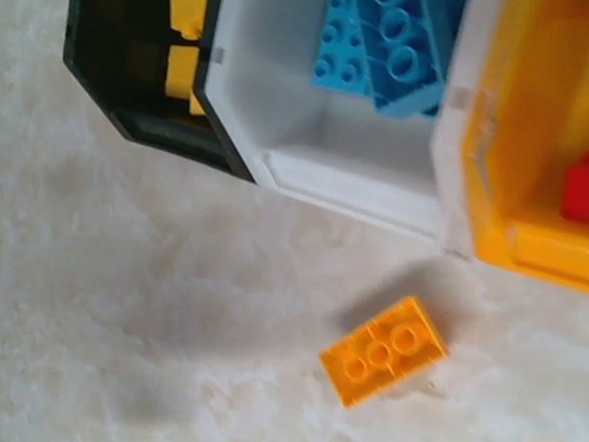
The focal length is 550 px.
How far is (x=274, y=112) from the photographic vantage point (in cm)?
26.3

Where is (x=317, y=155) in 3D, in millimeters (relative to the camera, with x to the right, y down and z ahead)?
(11, -31, 268)

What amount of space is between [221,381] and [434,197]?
0.678 feet

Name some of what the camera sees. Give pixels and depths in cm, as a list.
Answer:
- orange bin (588, 265): 18.4 cm
- lego (383, 349): 26.0 cm
- white bin (337, 181): 24.8 cm

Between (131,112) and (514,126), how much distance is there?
23.5 centimetres

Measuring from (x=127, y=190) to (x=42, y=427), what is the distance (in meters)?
0.258

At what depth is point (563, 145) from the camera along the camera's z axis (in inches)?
8.53

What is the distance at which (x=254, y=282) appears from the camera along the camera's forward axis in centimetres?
33.7

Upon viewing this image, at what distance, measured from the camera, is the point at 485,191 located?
186mm

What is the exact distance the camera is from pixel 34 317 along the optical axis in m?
0.506

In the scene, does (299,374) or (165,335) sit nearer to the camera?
(299,374)

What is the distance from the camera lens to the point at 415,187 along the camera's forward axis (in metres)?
0.229

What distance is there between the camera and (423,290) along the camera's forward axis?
0.880 ft

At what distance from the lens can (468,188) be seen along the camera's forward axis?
188 millimetres

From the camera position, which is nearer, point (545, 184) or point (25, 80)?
point (545, 184)

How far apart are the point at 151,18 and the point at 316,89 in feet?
0.396

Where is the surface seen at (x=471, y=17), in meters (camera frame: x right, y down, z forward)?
(0.054, -0.062, 0.172)

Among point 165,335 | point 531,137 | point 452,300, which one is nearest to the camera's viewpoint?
point 531,137
